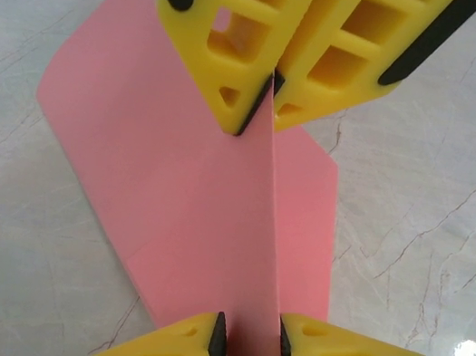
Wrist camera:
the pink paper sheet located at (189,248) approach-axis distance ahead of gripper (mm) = 37
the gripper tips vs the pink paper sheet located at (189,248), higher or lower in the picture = lower
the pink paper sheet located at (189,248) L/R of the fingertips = left
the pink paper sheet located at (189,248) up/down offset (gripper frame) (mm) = up 1
